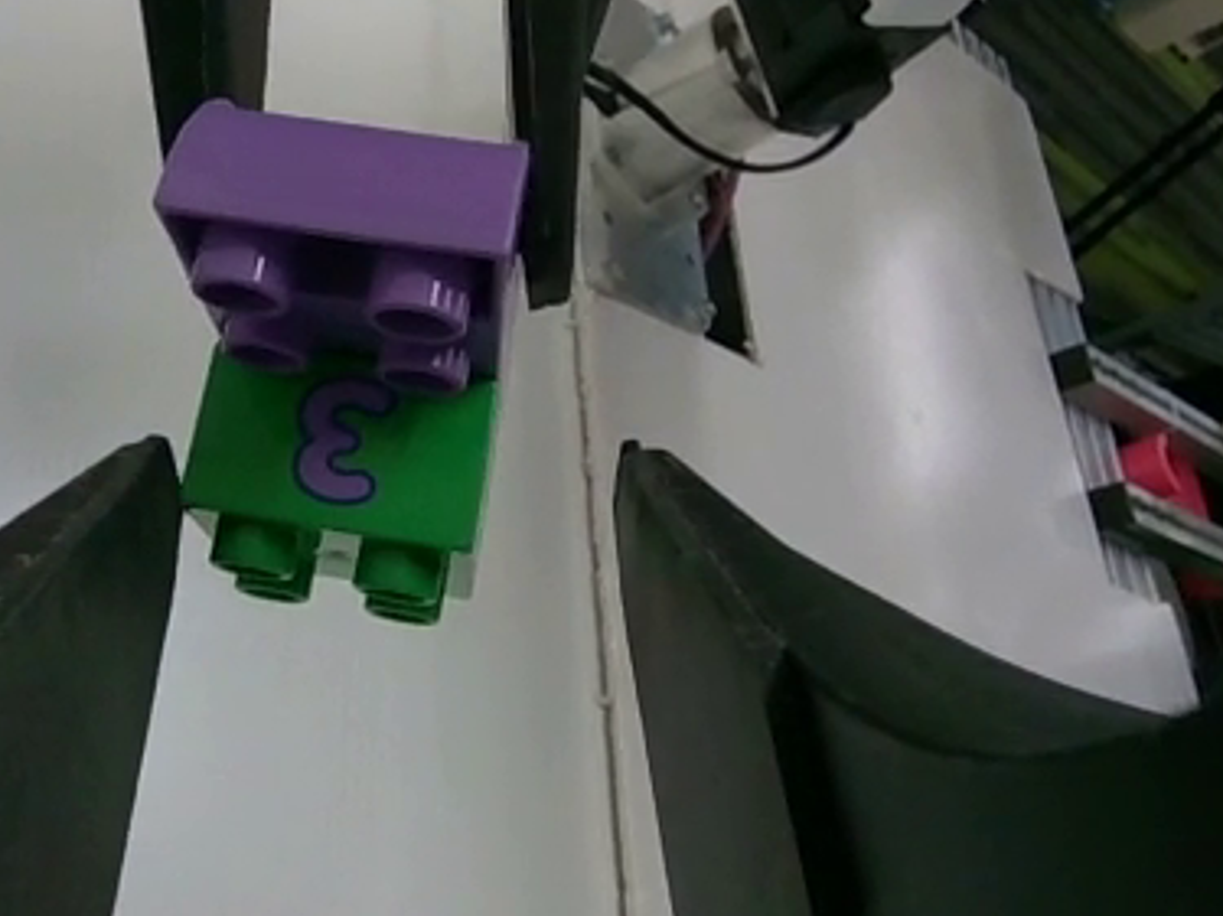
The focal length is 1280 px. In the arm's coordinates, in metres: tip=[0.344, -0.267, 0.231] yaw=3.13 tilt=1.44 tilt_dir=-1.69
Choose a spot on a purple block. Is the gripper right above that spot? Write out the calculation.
Purple block: at (324, 236)
Spot straight below the gripper: (391, 479)
Error right in the image ≈ -0.028 m
Error up in the image ≈ 0.008 m
Image right, in the arm's axes = (cos(yaw), sin(yaw)) = (cos(3.13), sin(3.13)) = (-1.000, 0.012)
Image up, in the arm's axes = (-sin(yaw), cos(yaw)) = (-0.012, -1.000)
Move = error right × image right + error up × image up = -0.028 × (-1.000, 0.012) + 0.008 × (-0.012, -1.000) = (0.028, -0.008) m
New position = tip + move = (0.344, -0.267) + (0.028, -0.008) = (0.372, -0.275) m
Distance to move = √(0.028² + (-0.008)²) = 0.029 m
Lined up (within 0.02 m)? 0.029 ≥ 0.02, so no
